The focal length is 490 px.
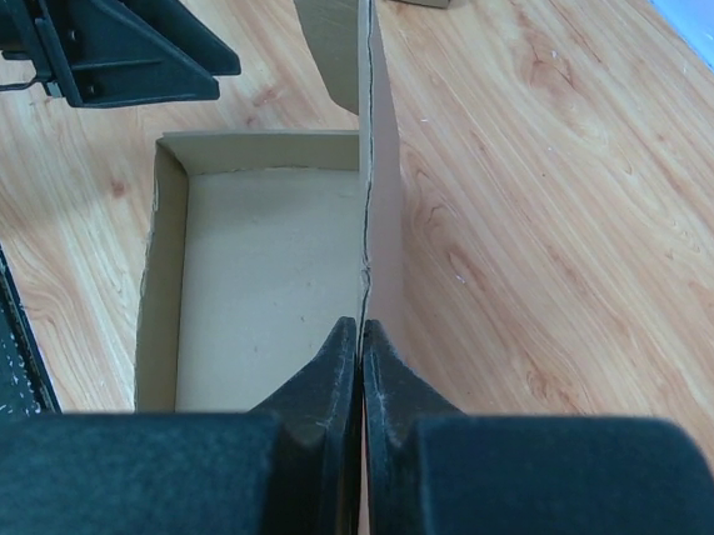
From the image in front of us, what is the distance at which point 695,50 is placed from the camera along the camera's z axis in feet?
1.67

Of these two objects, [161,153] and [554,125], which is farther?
[554,125]

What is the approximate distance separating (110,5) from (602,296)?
0.43 metres

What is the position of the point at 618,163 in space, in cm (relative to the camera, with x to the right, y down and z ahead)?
(25.6, -10.2, 46.8)

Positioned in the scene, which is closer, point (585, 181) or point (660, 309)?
point (660, 309)

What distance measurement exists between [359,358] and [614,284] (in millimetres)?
394

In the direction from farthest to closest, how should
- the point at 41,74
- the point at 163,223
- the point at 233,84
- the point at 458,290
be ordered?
1. the point at 233,84
2. the point at 458,290
3. the point at 163,223
4. the point at 41,74

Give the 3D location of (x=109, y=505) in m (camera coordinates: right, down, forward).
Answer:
(-0.016, 0.015, 0.031)

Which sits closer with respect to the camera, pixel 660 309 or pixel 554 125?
pixel 660 309

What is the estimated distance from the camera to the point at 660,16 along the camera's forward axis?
517 millimetres

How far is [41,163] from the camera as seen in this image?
47.2 centimetres

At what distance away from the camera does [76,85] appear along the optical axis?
282 millimetres

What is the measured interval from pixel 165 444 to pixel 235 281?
39.7 cm

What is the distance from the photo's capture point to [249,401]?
0.39 m

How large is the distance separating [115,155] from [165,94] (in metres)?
0.21

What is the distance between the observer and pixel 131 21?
26.7cm

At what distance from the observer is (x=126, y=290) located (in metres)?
0.43

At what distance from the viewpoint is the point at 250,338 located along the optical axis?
1.334 ft

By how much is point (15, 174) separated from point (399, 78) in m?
0.39

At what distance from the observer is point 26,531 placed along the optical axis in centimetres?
3.0

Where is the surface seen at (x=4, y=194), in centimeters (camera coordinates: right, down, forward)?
(-33.5, -7.0, 46.2)

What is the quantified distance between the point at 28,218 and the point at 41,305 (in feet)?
0.29

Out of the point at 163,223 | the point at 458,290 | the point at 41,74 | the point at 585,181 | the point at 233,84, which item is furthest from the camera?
the point at 233,84
